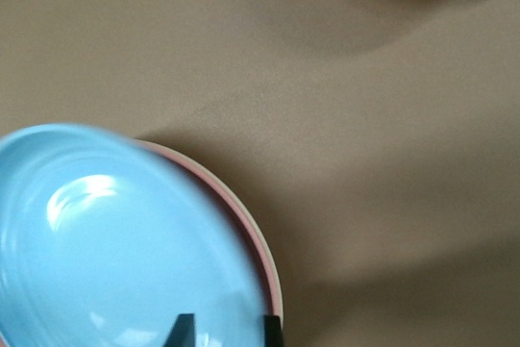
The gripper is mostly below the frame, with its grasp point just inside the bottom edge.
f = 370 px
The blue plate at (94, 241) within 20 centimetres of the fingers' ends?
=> Yes.
